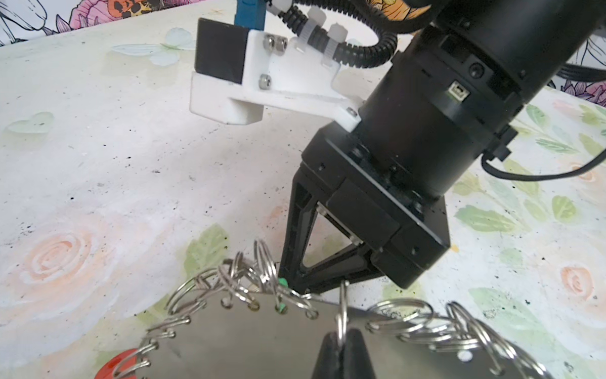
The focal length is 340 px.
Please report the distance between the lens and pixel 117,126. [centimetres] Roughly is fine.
~35 centimetres
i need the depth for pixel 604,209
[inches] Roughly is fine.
~12 inches
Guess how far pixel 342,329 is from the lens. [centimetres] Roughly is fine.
~10 centimetres
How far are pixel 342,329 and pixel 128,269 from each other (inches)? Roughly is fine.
~8 inches
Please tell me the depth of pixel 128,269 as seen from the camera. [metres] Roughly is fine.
~0.24 metres
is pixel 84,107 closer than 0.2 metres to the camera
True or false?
false
